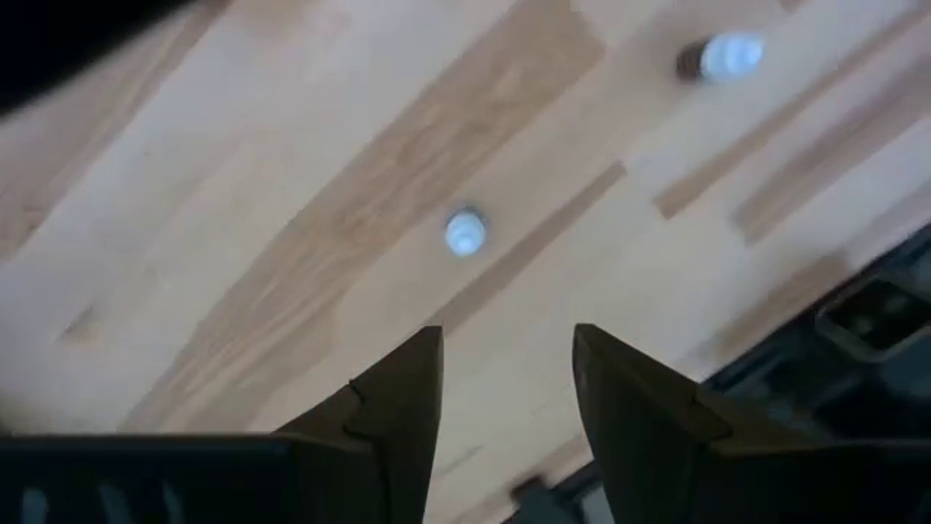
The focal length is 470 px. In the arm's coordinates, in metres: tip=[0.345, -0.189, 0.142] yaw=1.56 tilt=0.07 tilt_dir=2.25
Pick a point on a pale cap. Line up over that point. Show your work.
Pale cap: pixel (463, 230)
Where the gripper would land: (474, 224)
Error right in the image: about -0.006 m
Error up in the image: about -0.003 m
Image right, in the arm's axes = (cos(yaw), sin(yaw)) = (cos(1.56), sin(1.56)) = (0.011, 1.000)
Image up, in the arm's axes = (-sin(yaw), cos(yaw)) = (-1.000, 0.011)
Move = error right * image right + error up * image up = -0.006 * (0.011, 1.000) + (-0.003) * (-1.000, 0.011) = (0.003, -0.006) m
New position = tip + move = (0.345, -0.189) + (0.003, -0.006) = (0.348, -0.195) m
Length of the move = sqrt(0.003^2 + (-0.006)^2) = 0.007 m
Lined up before moving (within 0.02 m)? 0.007 < 0.02, so yes
